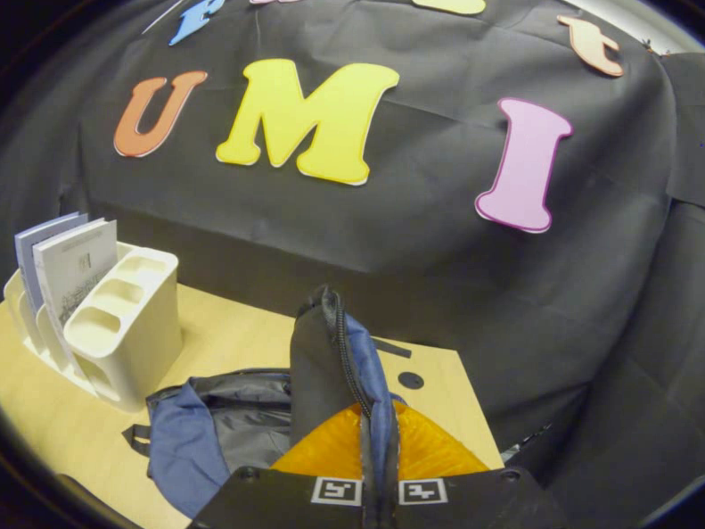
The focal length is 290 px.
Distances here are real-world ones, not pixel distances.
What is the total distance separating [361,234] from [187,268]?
469 mm

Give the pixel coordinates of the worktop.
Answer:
(78,430)

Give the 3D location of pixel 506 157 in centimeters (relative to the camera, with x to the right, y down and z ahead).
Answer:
(28.3, -24.1, 46.9)

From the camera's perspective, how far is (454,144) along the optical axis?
1.623 feet

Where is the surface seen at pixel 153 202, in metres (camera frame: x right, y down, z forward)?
(-0.536, -0.205, 0.642)

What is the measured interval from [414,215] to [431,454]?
51.0 centimetres

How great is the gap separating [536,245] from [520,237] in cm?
4.5

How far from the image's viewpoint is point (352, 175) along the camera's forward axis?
21.82 inches

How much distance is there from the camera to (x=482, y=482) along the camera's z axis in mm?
54

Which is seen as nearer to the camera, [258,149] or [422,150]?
[422,150]

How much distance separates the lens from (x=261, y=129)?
1.857 feet

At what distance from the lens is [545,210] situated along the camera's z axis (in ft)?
1.545

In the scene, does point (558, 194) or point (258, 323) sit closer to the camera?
point (558, 194)

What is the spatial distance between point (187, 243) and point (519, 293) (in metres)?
0.795

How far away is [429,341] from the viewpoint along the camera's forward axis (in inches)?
26.49

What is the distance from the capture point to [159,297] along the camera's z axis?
0.373m

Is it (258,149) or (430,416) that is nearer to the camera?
(430,416)

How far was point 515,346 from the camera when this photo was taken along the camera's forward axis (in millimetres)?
596
